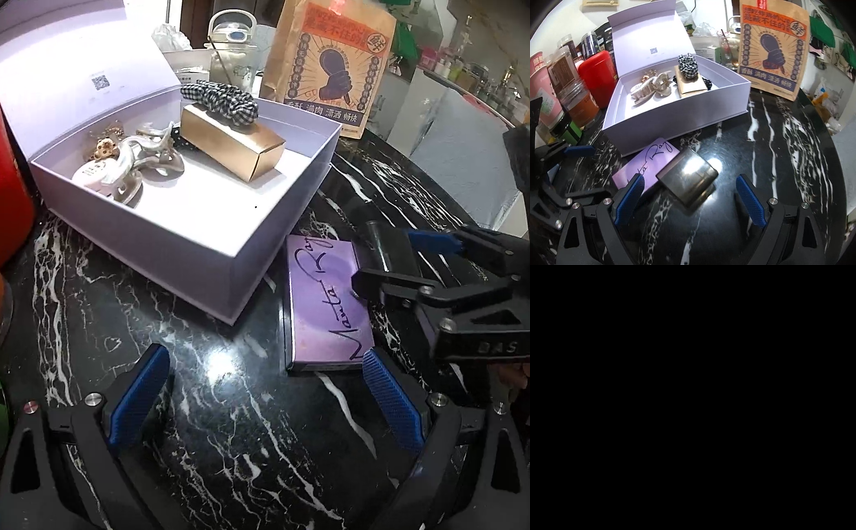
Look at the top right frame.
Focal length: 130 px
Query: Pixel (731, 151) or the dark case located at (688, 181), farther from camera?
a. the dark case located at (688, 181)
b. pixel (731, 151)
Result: b. pixel (731, 151)
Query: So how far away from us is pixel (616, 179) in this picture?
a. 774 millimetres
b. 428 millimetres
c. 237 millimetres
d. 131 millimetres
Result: d. 131 millimetres
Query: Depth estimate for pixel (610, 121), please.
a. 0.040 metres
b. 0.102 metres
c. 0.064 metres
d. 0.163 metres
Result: d. 0.163 metres
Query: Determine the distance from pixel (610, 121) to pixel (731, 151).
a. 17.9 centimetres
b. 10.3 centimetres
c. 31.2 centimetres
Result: a. 17.9 centimetres
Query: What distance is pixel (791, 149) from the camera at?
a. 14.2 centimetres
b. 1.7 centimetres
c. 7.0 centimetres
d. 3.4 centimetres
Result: a. 14.2 centimetres
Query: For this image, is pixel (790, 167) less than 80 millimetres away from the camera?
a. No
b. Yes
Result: a. No
